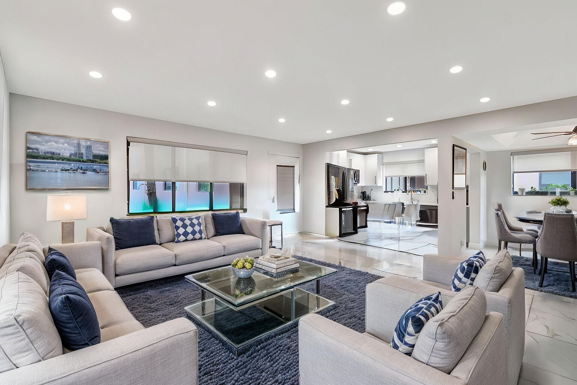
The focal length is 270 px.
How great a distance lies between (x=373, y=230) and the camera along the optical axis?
7918 millimetres

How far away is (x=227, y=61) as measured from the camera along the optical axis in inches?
107

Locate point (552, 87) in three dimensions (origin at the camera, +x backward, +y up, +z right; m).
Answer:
(-3.37, 1.28, 3.23)

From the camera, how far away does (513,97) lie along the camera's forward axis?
3.72 meters

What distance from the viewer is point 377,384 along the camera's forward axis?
1.01 meters

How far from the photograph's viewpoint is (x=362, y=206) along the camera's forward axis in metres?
7.99

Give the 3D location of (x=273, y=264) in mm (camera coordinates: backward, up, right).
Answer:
(-2883, -751, -156)

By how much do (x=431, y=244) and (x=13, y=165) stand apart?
24.0 ft

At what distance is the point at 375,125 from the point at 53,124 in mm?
5266

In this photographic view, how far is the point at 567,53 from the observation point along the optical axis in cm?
254

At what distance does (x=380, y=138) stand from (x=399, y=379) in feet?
17.9

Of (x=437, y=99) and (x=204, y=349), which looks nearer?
(x=204, y=349)

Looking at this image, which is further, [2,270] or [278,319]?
[278,319]

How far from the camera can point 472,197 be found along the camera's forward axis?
6160 millimetres

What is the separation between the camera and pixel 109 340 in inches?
53.6

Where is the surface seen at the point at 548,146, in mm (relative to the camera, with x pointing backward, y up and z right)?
(-5816, 982, 5497)

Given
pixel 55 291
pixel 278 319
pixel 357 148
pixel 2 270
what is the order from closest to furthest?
pixel 55 291, pixel 2 270, pixel 278 319, pixel 357 148

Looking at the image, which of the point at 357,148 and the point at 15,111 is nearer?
the point at 15,111

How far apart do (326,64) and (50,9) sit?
7.35 feet

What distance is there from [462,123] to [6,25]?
18.8 feet

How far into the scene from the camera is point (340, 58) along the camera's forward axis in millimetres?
2660

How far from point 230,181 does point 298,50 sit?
3819 mm

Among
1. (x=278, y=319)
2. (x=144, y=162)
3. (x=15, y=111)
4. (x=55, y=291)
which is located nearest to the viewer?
(x=55, y=291)
